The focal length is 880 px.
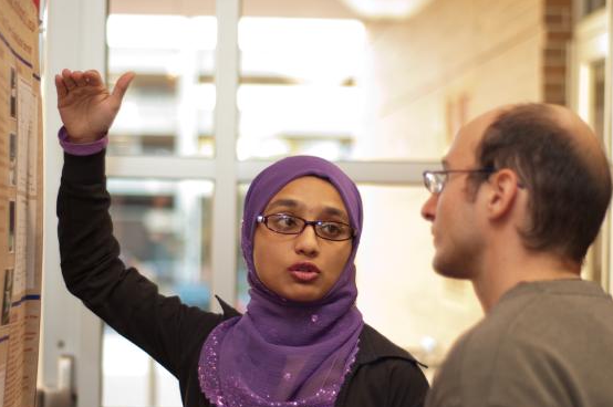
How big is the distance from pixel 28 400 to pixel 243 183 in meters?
0.69

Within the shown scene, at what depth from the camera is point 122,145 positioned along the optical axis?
2.06 meters

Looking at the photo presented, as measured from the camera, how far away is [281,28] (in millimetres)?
2334

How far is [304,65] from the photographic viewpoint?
2.62m

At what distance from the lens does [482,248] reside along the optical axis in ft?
3.90

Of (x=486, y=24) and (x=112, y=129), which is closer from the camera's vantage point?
(x=112, y=129)

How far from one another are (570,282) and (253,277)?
28.4 inches

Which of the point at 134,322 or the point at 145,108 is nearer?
the point at 134,322

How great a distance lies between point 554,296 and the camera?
1.08m

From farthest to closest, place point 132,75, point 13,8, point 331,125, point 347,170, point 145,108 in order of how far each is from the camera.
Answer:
1. point 145,108
2. point 331,125
3. point 347,170
4. point 132,75
5. point 13,8

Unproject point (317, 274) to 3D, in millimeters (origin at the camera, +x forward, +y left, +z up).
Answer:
(1603, -19, -130)

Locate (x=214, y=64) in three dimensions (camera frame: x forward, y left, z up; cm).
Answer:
(201, 21, 31)

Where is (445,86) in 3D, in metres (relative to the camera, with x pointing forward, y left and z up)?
(4.58, -0.72, 0.61)

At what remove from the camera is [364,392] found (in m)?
1.57

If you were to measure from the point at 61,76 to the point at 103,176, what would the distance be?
20 cm

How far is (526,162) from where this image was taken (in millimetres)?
1155

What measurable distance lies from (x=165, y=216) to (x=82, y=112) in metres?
2.34

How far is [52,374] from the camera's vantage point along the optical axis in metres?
1.97

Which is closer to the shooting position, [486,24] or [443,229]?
[443,229]

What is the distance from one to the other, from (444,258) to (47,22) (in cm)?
117

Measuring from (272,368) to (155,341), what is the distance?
244 mm

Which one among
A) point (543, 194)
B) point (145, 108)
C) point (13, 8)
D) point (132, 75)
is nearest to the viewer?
point (543, 194)

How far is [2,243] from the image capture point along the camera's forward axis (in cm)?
131
